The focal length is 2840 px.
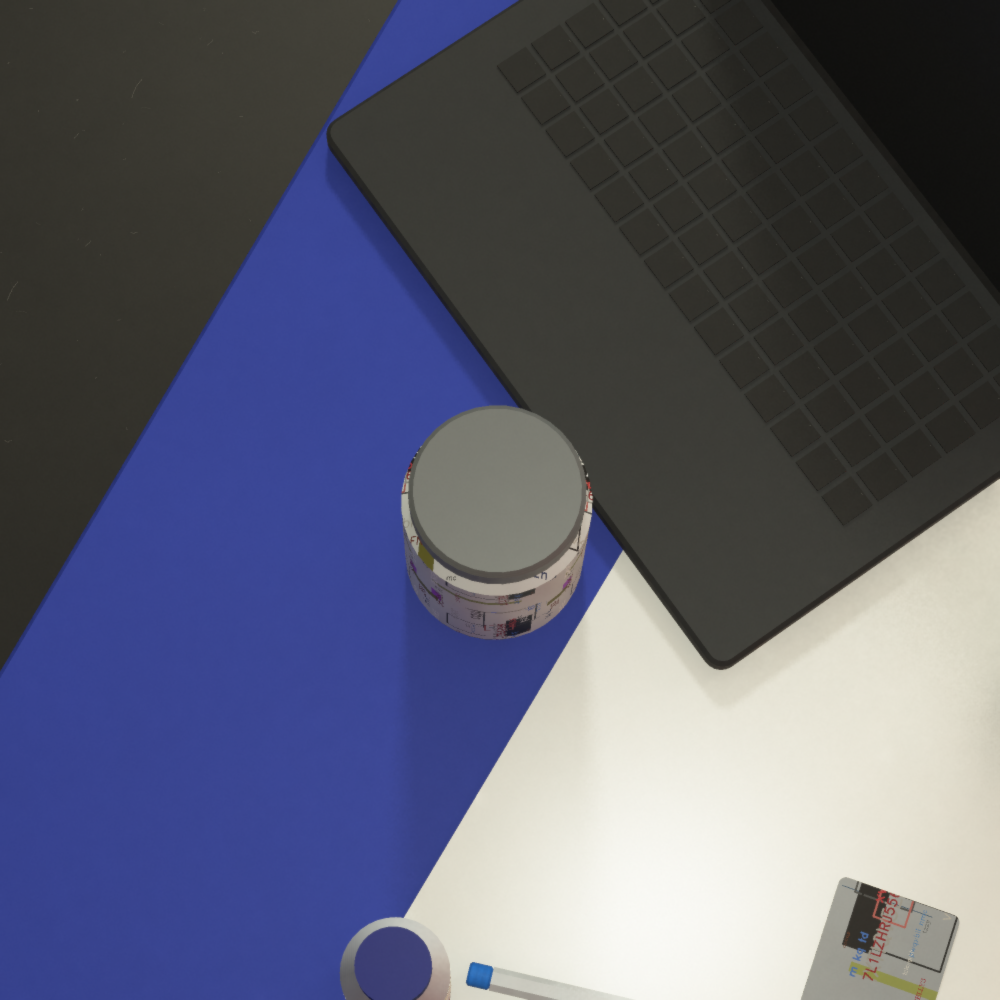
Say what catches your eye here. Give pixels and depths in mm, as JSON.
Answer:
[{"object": "laptop", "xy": [721, 270], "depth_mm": 1271}]

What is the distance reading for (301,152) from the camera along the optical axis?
2.184m

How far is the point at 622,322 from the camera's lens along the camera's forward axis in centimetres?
126.5

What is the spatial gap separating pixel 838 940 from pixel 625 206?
0.338 meters

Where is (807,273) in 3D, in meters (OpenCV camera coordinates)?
(0.138, -0.101, 1.272)

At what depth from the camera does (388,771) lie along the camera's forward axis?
1.228 m

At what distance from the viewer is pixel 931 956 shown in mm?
1209

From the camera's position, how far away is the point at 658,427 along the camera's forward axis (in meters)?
1.253

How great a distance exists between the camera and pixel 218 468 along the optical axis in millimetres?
1261

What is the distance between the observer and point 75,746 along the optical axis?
4.033 ft

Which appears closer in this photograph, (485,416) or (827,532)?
(485,416)

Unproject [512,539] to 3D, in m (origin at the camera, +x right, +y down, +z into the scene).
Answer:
(0.005, 0.016, 1.135)

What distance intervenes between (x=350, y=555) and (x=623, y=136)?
8.95 inches

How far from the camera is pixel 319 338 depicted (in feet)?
4.186

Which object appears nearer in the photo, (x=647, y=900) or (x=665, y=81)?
(x=647, y=900)

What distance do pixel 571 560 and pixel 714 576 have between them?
0.106 meters

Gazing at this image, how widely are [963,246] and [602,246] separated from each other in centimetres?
16.1
